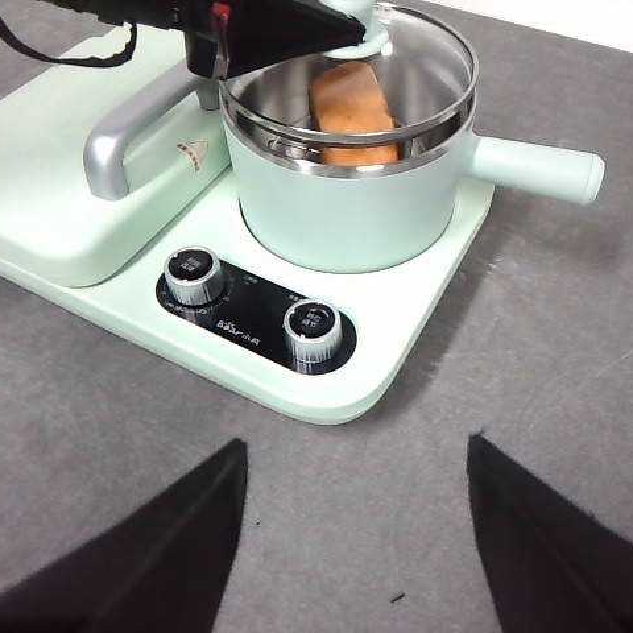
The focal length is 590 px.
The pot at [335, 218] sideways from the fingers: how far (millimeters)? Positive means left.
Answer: +12
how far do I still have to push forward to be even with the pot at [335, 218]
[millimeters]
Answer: 240
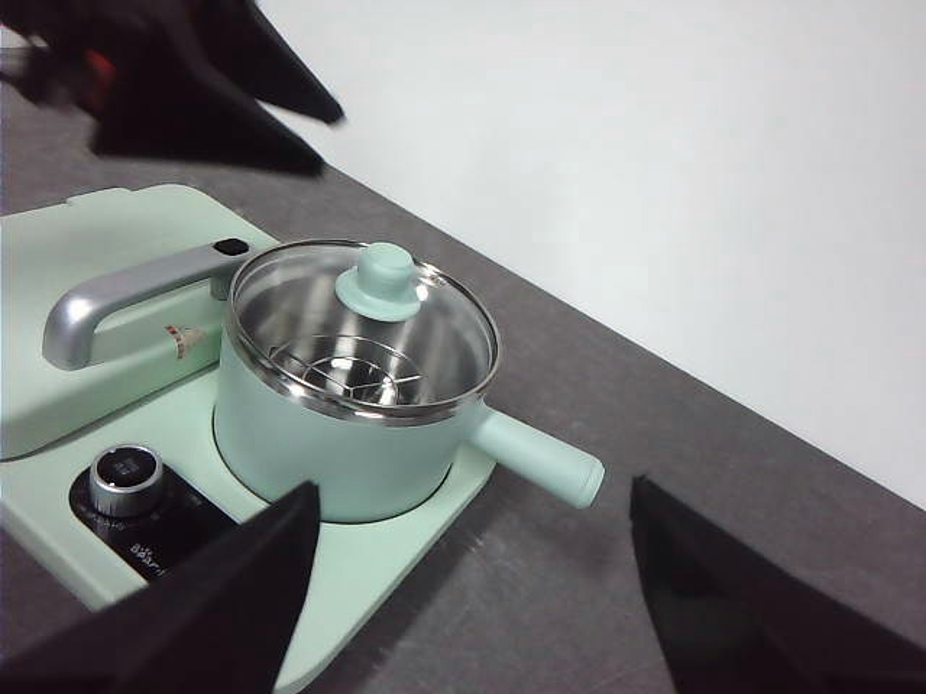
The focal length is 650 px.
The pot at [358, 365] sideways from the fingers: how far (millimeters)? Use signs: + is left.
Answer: +76
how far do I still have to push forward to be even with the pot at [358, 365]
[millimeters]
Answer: 286
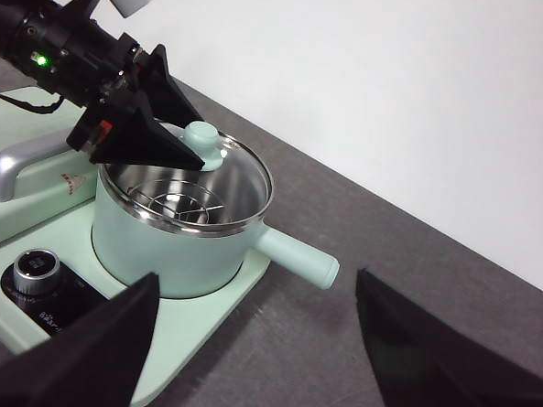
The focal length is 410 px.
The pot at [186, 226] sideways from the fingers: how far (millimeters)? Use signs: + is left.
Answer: +55
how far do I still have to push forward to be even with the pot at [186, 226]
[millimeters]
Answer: 182
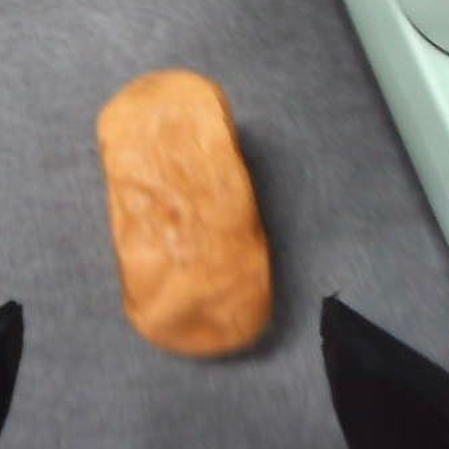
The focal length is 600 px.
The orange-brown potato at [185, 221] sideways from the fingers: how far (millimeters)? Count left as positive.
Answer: -3
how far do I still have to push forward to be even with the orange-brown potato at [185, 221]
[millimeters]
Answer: 60
